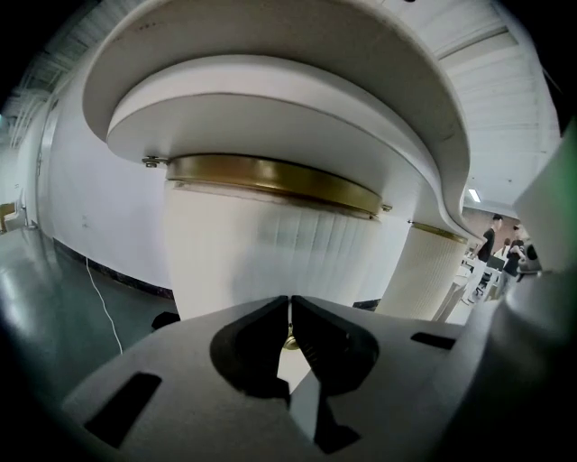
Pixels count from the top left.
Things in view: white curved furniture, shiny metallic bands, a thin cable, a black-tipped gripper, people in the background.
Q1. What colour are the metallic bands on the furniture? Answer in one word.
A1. Gold

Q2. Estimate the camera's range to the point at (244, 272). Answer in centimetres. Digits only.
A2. 11.0

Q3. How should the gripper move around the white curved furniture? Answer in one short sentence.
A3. Move slowly and gently so the smooth white surface isn't scratched.

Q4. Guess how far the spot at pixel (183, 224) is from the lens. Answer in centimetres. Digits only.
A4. 10.4

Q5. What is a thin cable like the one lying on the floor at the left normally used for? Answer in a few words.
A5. Carrying power or data

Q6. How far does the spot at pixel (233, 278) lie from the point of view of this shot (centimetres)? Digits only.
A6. 11.1

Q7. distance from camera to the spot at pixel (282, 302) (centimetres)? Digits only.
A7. 9.9

